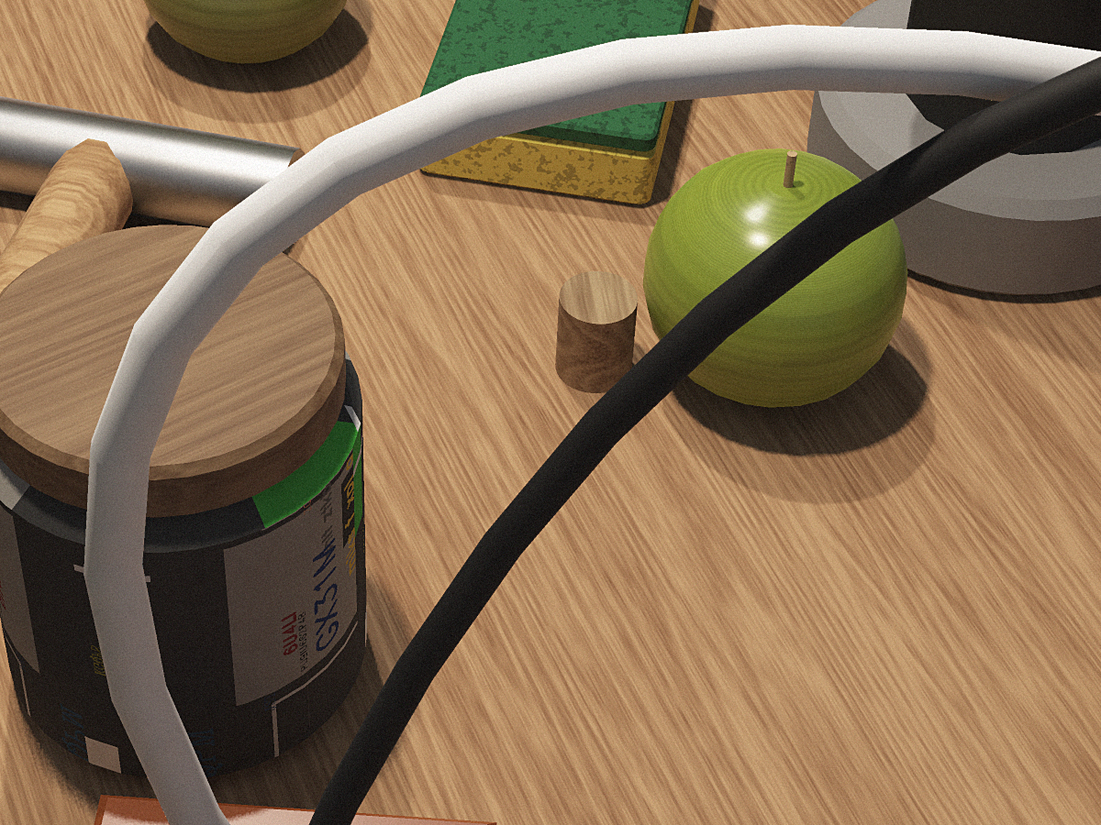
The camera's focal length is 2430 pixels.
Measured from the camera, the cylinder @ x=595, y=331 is 0.636 m away.
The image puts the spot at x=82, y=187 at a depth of 0.665 m.
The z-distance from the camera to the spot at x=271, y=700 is 0.541 m.
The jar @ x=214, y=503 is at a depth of 0.494 m.
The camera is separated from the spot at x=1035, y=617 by 0.602 m.
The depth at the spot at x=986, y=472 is 0.637 m.
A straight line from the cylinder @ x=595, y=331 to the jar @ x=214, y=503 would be 0.168 m long.
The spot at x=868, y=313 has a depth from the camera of 0.615 m.
